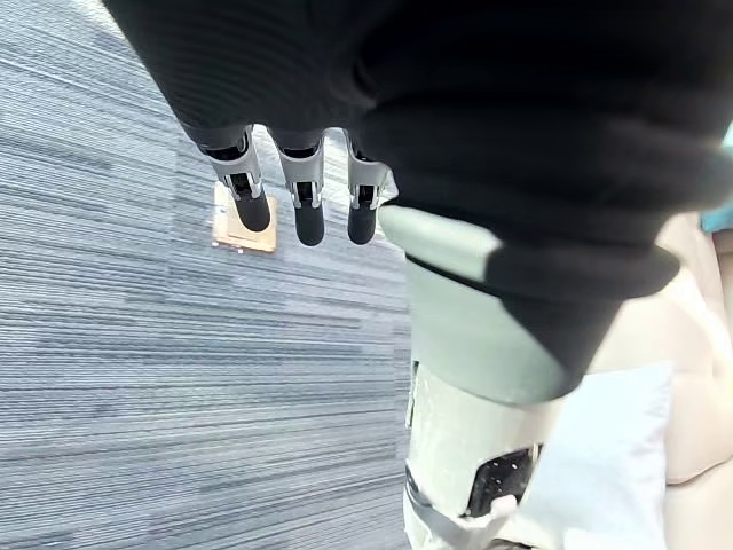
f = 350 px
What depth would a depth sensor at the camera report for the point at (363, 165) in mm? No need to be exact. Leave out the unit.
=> 136
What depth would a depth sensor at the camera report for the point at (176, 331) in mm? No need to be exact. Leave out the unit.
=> 494
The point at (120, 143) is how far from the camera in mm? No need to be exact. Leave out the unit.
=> 486
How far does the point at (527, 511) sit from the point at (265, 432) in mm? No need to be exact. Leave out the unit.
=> 519
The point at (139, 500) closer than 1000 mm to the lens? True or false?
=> true
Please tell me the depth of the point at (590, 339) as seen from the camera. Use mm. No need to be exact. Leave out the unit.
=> 66
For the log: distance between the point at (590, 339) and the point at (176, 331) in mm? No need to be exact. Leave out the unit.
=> 540
